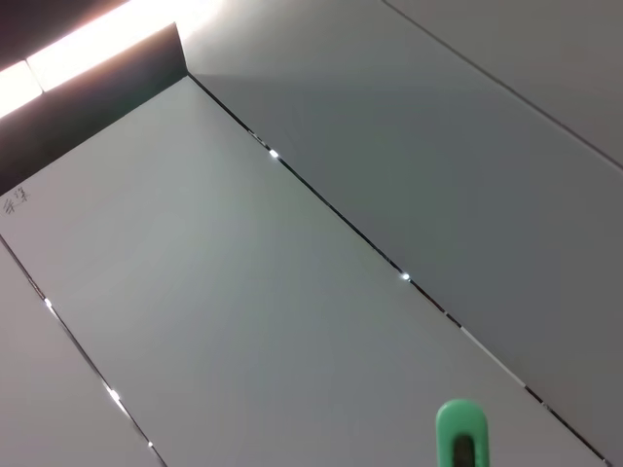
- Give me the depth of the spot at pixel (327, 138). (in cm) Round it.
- 77cm
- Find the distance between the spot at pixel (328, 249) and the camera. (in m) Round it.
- 0.87m
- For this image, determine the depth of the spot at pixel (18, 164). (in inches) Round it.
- 102in
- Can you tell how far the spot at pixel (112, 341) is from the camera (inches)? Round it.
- 32in
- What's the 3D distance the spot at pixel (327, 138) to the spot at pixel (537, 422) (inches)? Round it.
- 18in
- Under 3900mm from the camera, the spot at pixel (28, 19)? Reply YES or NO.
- YES
